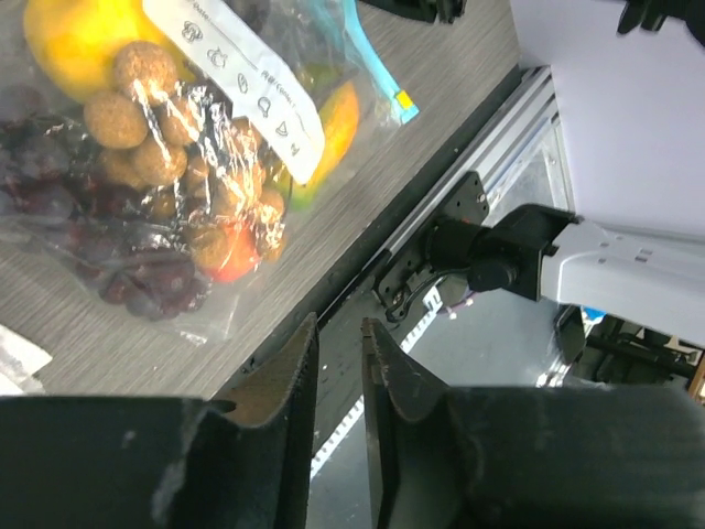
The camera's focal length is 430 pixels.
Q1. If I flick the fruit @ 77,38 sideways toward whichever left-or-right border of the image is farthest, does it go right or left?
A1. right

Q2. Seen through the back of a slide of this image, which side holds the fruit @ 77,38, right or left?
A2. right

